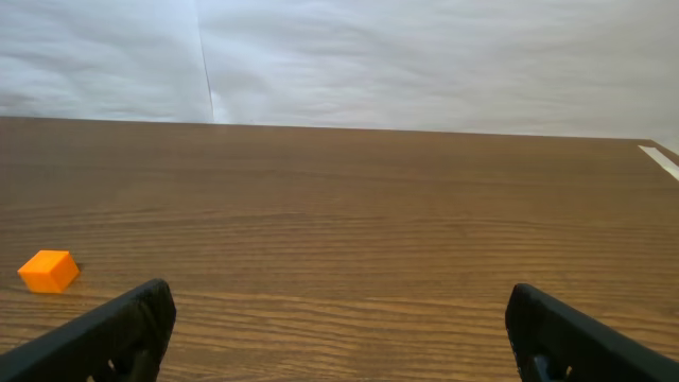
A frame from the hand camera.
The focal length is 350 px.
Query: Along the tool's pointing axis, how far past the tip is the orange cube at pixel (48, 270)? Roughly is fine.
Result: 6 in
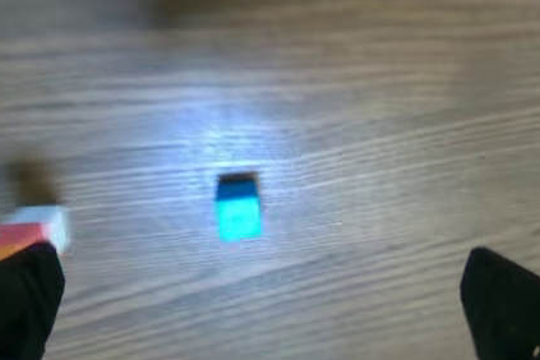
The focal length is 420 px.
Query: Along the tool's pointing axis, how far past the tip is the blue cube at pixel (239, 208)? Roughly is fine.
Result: 5 in
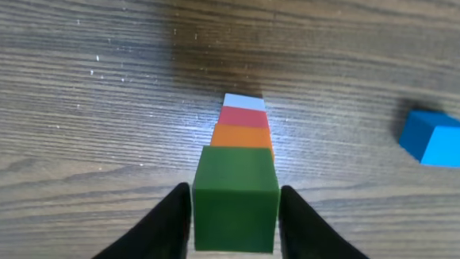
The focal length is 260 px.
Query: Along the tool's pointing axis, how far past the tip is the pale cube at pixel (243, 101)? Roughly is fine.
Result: 3 in
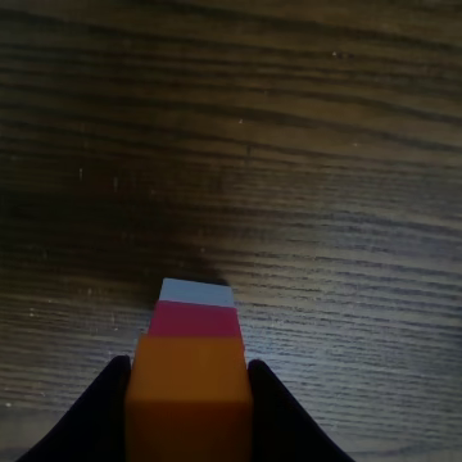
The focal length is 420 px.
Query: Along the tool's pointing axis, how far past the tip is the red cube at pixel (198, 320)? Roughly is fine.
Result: 1 in
